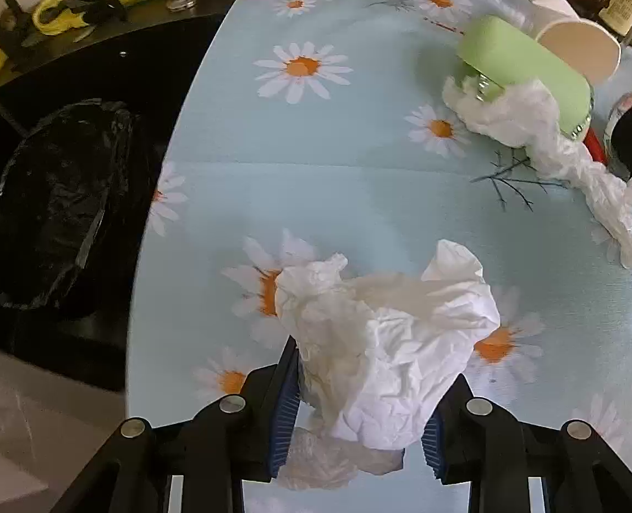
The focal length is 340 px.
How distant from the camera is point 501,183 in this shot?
175 mm

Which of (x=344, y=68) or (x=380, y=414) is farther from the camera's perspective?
(x=344, y=68)

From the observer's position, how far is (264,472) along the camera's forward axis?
6.3cm

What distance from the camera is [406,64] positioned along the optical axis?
0.204 m

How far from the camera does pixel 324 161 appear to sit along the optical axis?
18.4 centimetres

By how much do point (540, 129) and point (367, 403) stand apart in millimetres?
143

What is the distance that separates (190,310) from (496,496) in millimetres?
154

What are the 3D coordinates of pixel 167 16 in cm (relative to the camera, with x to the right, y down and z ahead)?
(-15.1, -22.7, 24.3)

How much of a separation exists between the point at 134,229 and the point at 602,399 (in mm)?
367

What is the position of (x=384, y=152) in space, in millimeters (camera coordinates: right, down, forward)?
(38, -59, 183)

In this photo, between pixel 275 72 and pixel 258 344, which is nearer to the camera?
pixel 258 344

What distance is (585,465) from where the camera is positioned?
4.3 centimetres

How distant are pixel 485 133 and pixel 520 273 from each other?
0.258ft

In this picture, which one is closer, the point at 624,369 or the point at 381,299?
the point at 381,299

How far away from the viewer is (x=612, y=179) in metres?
0.151

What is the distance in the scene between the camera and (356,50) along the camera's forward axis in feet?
0.689

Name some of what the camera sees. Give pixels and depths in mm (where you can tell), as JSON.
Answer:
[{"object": "sink", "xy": [54, 198]}, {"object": "daisy-print tablecloth", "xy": [357, 154], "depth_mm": 184}]

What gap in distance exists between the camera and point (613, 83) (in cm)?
20.4
